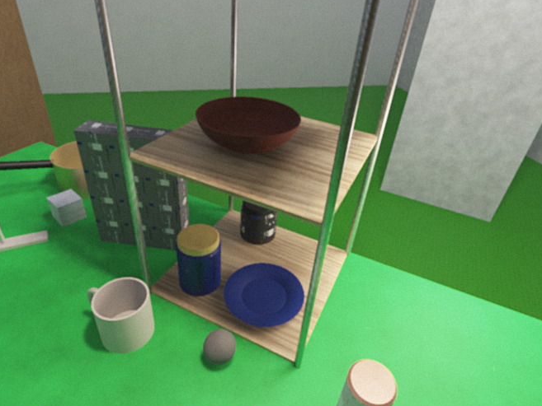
Is the can near (365, 399) nearer to the camera than the cube near (67, 207), or the other way round?
=> can
What's the z-distance of the plate near (264, 295) from the camera, in meters? Leave out the unit.
=> 0.724
Depth to the jar near (199, 259), please. (in meters) Leave out the unit.
=> 0.651
distance camera the spot at (129, 221)
(in meters) Leave out the unit.
=> 0.785
How far off is the spot at (75, 147) from whoever took this picture, in meters? Leave out the unit.
=> 1.018
How far is the can near (365, 399) away from the plate near (264, 295), in meters? Leave out the unit.
=> 0.302
Distance of the spot at (353, 205) relative to the cube near (67, 207), in meters? Leave out the unit.
=> 1.682
